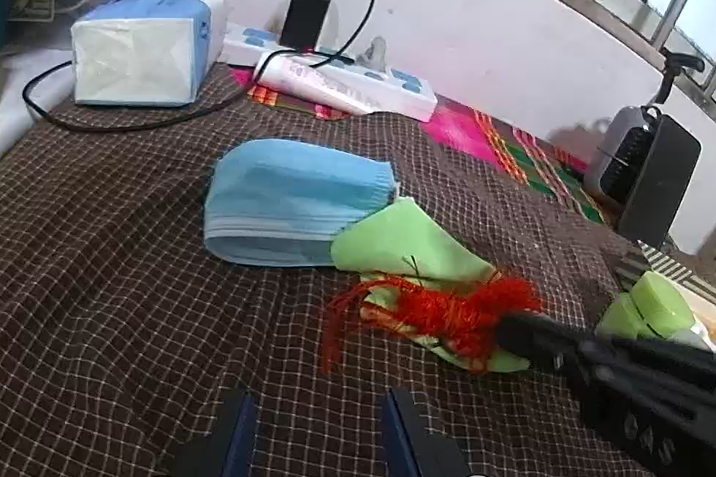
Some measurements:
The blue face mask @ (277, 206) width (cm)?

Roughly 7.5 cm.

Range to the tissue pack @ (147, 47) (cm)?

Roughly 24.0 cm.

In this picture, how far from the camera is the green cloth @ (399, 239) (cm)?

Roughly 20.2 cm.

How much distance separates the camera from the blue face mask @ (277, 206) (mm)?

Roughly 201 mm.

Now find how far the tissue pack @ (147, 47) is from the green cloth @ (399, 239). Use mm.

Roughly 196 mm.

